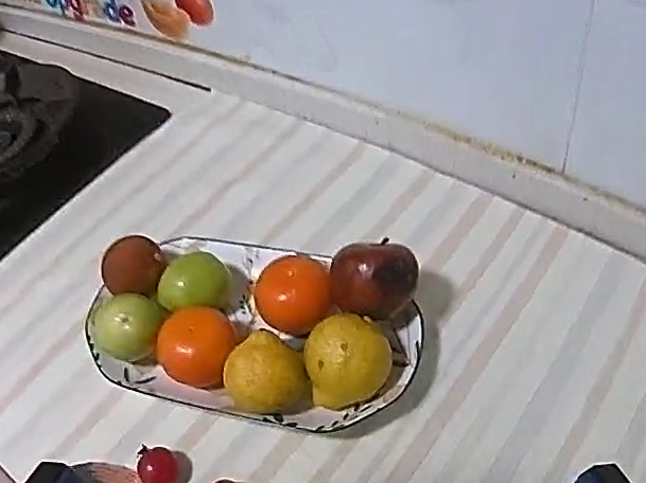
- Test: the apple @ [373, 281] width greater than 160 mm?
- Nope
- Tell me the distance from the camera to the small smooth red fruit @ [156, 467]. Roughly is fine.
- The camera is 452 mm from the small smooth red fruit @ [156, 467].
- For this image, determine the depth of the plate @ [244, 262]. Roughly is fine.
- Close to 571 mm.
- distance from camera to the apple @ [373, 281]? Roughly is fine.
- Close to 468 mm.
